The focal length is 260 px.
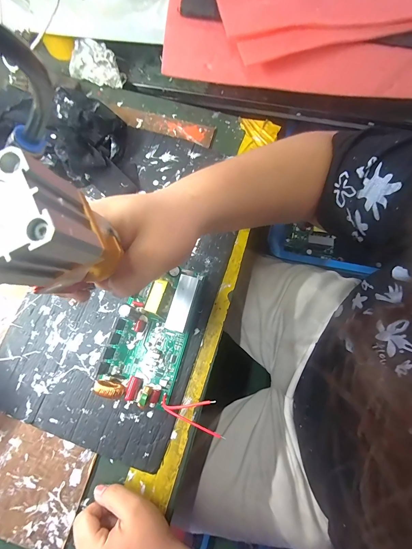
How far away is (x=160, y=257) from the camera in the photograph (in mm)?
182

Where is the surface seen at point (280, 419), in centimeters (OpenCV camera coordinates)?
(12.9, 25.2, 44.9)

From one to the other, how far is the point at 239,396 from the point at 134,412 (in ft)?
1.083

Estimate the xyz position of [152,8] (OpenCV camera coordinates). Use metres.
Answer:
(-0.090, -0.455, 0.455)

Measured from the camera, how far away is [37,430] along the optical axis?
1.080 feet

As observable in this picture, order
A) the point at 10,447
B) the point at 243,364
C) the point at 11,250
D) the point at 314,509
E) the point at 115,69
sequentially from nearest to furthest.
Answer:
the point at 11,250, the point at 10,447, the point at 314,509, the point at 115,69, the point at 243,364

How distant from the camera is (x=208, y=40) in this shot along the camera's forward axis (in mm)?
424

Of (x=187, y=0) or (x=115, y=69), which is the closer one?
(x=187, y=0)

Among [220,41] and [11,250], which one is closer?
[11,250]

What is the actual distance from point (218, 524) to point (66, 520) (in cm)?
26.6

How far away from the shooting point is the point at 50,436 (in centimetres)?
32.8

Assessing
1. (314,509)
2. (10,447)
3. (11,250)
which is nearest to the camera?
(11,250)

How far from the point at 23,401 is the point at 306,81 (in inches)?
24.10

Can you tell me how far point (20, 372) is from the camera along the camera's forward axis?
0.346 m

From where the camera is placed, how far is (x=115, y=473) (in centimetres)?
32.1

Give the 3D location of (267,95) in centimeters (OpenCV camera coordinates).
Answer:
(10.8, -31.2, 46.1)

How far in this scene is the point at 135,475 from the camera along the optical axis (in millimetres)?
318

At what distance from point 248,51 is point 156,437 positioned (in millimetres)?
565

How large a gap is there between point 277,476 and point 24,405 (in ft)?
1.270

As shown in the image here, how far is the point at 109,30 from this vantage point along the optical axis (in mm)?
460

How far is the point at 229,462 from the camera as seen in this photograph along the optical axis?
1.401ft

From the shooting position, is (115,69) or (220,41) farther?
(115,69)

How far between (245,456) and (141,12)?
0.780 metres
